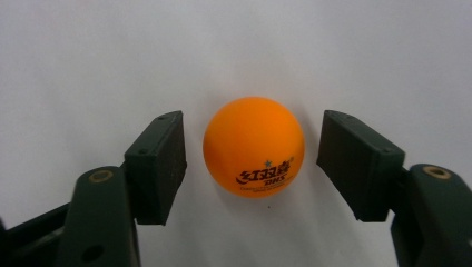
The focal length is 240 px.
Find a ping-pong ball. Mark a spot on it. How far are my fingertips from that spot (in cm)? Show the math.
Where the fingertips would meet: pixel (254, 147), depth: about 11.2 cm
Ping-pong ball: pixel (253, 139), depth: about 7.9 cm
Ahead = object depth - fingertip depth = 7.9 - 11.2 = -3.3 cm
Right of the fingertips: about -0.3 cm
Down from the fingertips: about -0.4 cm
Distance = sqrt(ahead^2 + right^2 + down^2) = sqrt((-3.3)^2 + (-0.3)^2 + (-0.4)^2) = 3.3 cm
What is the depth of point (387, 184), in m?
0.068
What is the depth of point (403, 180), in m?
0.068
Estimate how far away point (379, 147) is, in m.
0.068
